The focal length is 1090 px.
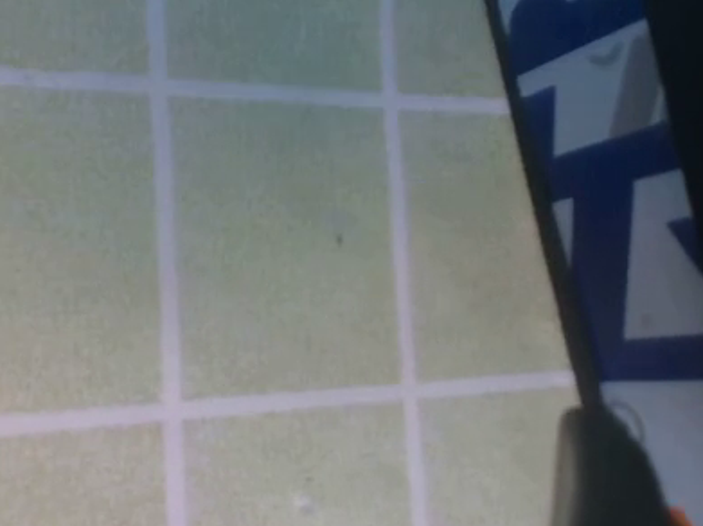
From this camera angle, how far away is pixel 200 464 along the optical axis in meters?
0.156

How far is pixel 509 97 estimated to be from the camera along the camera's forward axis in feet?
0.619

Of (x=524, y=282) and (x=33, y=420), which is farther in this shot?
(x=524, y=282)

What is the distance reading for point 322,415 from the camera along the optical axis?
0.544 feet

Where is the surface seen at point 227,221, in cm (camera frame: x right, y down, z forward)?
(-1.9, -0.6, 16.3)

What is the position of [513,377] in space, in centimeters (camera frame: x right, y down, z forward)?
(2.7, 1.9, 18.2)

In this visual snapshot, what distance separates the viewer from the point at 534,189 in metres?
0.188

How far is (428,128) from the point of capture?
18.1cm

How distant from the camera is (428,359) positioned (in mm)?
175

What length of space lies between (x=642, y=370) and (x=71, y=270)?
0.295 ft

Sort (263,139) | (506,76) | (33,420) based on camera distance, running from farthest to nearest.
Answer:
(506,76), (263,139), (33,420)

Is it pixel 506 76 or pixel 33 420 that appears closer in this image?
pixel 33 420

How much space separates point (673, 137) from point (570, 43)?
0.027 metres

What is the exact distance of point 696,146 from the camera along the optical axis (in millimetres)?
161

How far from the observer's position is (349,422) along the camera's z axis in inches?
6.59

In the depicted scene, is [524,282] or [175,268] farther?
[524,282]

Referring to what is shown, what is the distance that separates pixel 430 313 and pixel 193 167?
45 millimetres

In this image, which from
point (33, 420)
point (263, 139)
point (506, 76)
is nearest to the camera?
point (33, 420)

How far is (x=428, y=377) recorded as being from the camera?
175 millimetres

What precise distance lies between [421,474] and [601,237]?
49 mm

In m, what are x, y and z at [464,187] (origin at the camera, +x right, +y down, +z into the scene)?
(0.019, -0.013, 0.182)

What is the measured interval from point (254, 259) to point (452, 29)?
5.5 cm

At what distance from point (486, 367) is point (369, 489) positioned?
0.095ft
